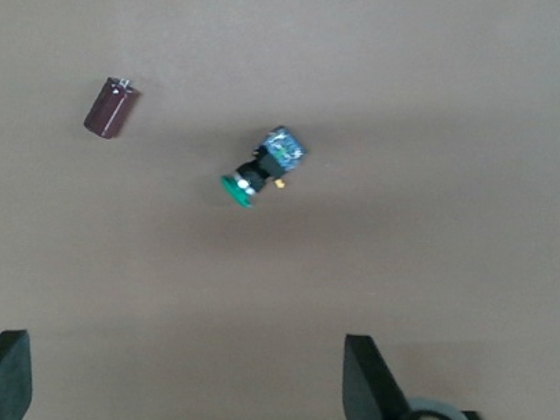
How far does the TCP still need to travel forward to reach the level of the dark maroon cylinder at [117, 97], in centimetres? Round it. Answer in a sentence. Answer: The forward offset of the dark maroon cylinder at [117, 97] from the gripper's fingertips along the gripper's pointing direction is 33 cm.
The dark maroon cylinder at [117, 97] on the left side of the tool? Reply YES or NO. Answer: YES
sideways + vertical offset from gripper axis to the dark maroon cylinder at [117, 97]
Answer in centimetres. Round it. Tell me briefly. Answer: It's 9 cm left and 7 cm up.
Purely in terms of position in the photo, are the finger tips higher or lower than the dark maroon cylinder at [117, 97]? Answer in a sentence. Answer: In the photo, the finger tips appear lower than the dark maroon cylinder at [117, 97].
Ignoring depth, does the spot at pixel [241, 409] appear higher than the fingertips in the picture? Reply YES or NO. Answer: NO.
